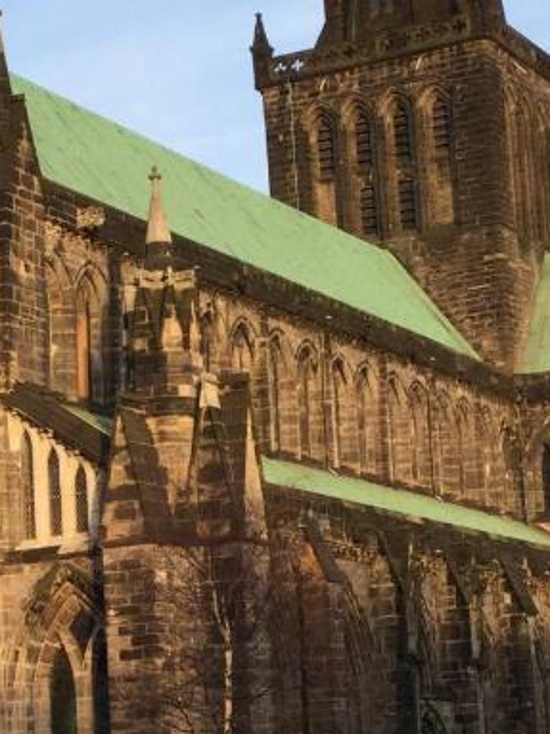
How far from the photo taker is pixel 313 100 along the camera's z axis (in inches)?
2653

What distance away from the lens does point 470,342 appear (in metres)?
64.2

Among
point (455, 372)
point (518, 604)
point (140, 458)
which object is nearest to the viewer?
point (140, 458)

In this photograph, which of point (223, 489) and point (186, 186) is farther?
point (186, 186)

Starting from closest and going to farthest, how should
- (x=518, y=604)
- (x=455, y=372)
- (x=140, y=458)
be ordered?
(x=140, y=458), (x=518, y=604), (x=455, y=372)

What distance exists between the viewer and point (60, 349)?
136ft

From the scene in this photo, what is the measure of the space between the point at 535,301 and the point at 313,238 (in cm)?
1018

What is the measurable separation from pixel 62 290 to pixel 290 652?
8.66 m

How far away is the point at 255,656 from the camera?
1454 inches

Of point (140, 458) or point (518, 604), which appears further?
point (518, 604)

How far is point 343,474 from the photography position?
52.0 metres

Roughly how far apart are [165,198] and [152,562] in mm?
15826

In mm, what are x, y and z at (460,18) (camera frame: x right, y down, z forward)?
(5733, -10767, 64710)

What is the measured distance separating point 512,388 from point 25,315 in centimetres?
2612

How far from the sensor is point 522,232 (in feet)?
218

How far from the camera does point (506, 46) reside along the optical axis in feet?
217

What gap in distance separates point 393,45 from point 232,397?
30272 millimetres

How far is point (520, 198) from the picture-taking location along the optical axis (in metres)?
66.8

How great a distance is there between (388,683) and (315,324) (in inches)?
444

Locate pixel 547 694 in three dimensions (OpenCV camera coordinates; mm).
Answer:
(6612, 7966, 50634)

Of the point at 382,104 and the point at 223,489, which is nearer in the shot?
the point at 223,489

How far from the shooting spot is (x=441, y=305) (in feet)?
213

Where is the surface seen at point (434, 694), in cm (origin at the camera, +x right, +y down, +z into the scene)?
(345, 711, 4511)
